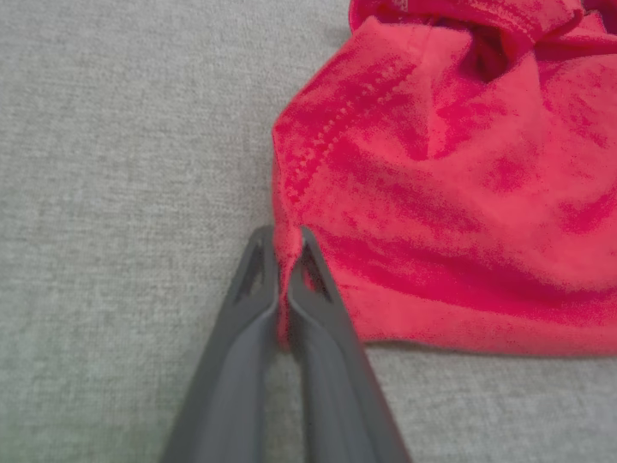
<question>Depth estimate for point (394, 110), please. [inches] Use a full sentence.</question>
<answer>In this image, the depth of point (394, 110) is roughly 4.6 in.</answer>
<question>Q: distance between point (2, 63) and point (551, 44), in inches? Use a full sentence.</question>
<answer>The vector from point (2, 63) to point (551, 44) has a length of 8.7 in.</answer>
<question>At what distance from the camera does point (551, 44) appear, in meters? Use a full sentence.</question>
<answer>Point (551, 44) appears at a camera distance of 0.191 m.</answer>
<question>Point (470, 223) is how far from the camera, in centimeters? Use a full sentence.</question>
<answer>In this image, the depth of point (470, 223) is roughly 11.4 cm.</answer>
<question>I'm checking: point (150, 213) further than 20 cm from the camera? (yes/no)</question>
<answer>no</answer>
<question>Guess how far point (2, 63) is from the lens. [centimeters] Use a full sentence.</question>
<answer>In this image, the depth of point (2, 63) is roughly 12.0 cm.</answer>
